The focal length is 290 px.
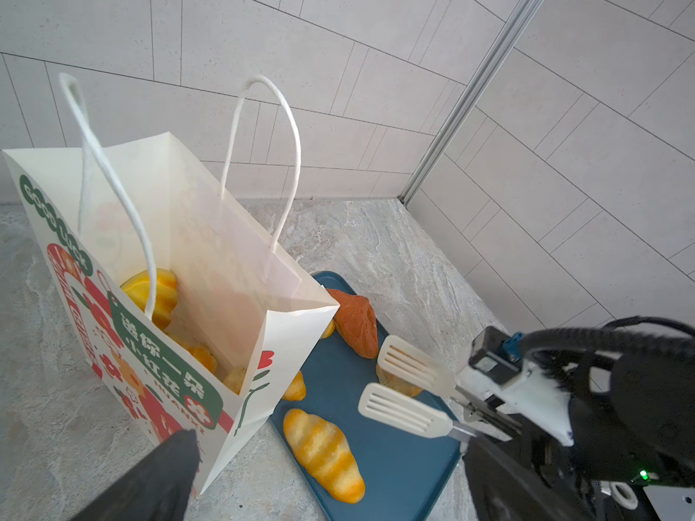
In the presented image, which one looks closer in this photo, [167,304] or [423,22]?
[167,304]

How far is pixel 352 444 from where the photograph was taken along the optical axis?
0.41m

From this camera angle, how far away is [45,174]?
193 millimetres

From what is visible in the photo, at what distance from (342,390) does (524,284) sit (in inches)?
23.36

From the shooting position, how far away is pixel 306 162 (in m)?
0.71

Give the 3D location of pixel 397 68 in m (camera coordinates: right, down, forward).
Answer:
(0.106, -0.389, 0.664)

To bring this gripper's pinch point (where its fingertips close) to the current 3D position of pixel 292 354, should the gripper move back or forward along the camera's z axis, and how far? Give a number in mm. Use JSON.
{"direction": "forward", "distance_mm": 140}

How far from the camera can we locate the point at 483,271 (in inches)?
33.92

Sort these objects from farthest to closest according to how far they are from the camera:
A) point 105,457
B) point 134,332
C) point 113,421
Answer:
point 113,421, point 105,457, point 134,332

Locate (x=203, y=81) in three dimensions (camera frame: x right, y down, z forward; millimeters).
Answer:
(-238, -273, 480)

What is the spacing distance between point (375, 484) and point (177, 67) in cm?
64.1

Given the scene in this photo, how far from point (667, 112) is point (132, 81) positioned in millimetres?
915

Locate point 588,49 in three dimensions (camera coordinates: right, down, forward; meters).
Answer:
(0.495, -0.403, 0.651)

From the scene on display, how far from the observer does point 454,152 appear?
88.9 centimetres

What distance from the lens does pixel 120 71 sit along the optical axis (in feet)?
1.36

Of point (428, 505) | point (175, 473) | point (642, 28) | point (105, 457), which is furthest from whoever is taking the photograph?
point (642, 28)

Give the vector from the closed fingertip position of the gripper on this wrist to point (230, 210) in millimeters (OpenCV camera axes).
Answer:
(-93, -94, 151)

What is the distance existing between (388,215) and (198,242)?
0.65 metres

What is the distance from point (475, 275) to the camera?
882 mm

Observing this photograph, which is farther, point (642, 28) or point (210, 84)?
point (642, 28)

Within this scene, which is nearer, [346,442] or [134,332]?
[134,332]

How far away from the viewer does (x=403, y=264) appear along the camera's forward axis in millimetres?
751

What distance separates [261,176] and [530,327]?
77.3cm

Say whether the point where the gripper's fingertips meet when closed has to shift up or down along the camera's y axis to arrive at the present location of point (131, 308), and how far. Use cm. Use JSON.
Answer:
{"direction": "up", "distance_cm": 3.0}

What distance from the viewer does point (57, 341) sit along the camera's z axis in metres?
0.34

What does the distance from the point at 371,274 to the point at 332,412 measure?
1.038 feet

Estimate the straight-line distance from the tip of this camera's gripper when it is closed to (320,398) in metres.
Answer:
0.37
